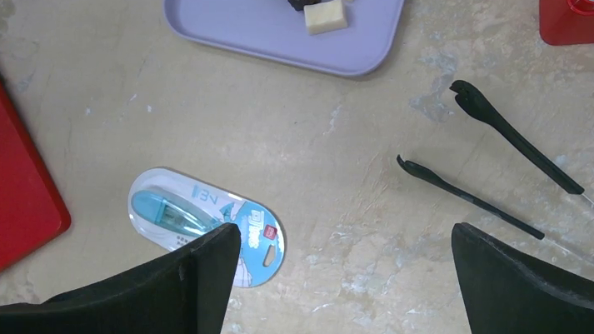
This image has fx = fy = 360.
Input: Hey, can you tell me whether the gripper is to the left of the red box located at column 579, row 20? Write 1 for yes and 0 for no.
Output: 1
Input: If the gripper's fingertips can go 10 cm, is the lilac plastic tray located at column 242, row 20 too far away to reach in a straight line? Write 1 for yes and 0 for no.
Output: 1
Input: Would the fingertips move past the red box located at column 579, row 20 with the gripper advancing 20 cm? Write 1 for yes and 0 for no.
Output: 1
